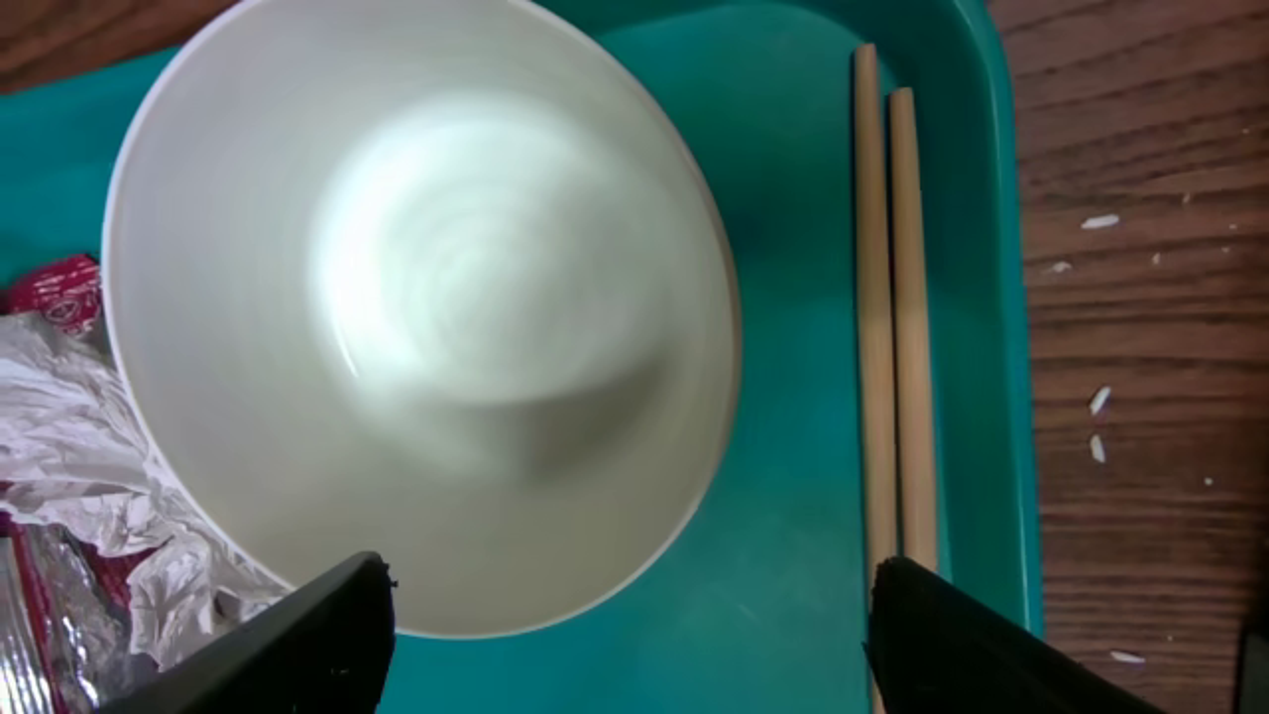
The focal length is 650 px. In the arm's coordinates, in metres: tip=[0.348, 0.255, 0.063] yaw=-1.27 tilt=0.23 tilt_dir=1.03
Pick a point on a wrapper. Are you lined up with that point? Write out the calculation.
Wrapper: at (70, 457)
Going straight down, the gripper lands at: (647, 517)
Gap right in the image: about -0.118 m
Gap up in the image: about 0.005 m
Image right, in the arm's axes = (cos(yaw), sin(yaw)) = (cos(-1.27), sin(-1.27)) = (0.296, -0.955)
Image up, in the arm's axes = (-sin(yaw), cos(yaw)) = (0.955, 0.296)
Move = gap right * image right + gap up * image up = -0.118 * (0.296, -0.955) + 0.005 * (0.955, 0.296) = (-0.030, 0.114) m
New position = tip + move = (0.348, 0.255) + (-0.030, 0.114) = (0.318, 0.369) m
Length of the move = sqrt((-0.030)^2 + 0.114^2) = 0.118 m
Lined up (within 0.02 m)? 0.118 >= 0.02, so no
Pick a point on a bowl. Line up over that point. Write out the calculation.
Bowl: at (427, 298)
Going straight down, the gripper lands at: (647, 517)
Gap right in the image: about -0.057 m
Gap up in the image: about 0.032 m
Image right, in the arm's axes = (cos(yaw), sin(yaw)) = (cos(-1.27), sin(-1.27)) = (0.296, -0.955)
Image up, in the arm's axes = (-sin(yaw), cos(yaw)) = (0.955, 0.296)
Move = gap right * image right + gap up * image up = -0.057 * (0.296, -0.955) + 0.032 * (0.955, 0.296) = (0.014, 0.064) m
New position = tip + move = (0.348, 0.255) + (0.014, 0.064) = (0.362, 0.319) m
Length of the move = sqrt(0.014^2 + 0.064^2) = 0.066 m
Lined up already (within 0.02 m)? 0.066 >= 0.02, so no
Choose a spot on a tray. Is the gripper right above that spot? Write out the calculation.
Tray: at (794, 457)
Going straight down, the gripper lands at: (647, 517)
Gap right in the image: about 0.030 m
Gap up in the image: about -0.005 m (as if seen from straight overhead; perspective puts the point's pixel above the landing spot)
Image right, in the arm's axes = (cos(yaw), sin(yaw)) = (cos(-1.27), sin(-1.27)) = (0.296, -0.955)
Image up, in the arm's axes = (-sin(yaw), cos(yaw)) = (0.955, 0.296)
Move = gap right * image right + gap up * image up = 0.030 * (0.296, -0.955) + (-0.005) * (0.955, 0.296) = (0.004, -0.030) m
New position = tip + move = (0.348, 0.255) + (0.004, -0.030) = (0.352, 0.225) m
Length of the move = sqrt(0.004^2 + (-0.030)^2) = 0.030 m
Lined up (within 0.02 m)? 0.030 >= 0.02, so no
